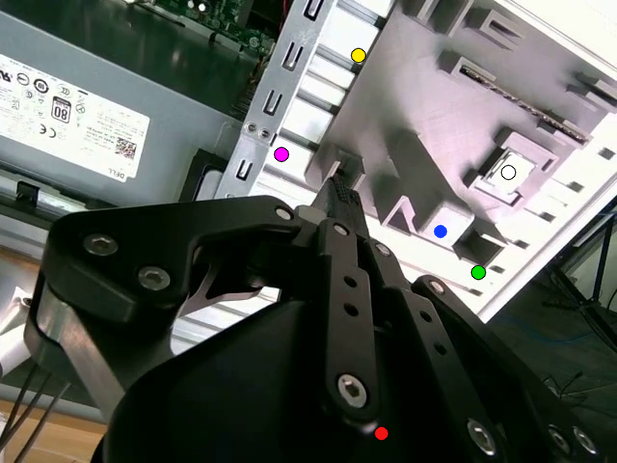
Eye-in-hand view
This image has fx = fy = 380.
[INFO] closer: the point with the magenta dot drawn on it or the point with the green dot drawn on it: The point with the magenta dot drawn on it
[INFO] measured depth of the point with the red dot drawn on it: 65 millimetres
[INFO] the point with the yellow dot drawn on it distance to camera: 322 millimetres
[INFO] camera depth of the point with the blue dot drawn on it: 244 millimetres
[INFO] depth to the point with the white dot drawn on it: 360 millimetres
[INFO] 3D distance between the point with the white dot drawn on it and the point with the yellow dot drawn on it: 179 millimetres
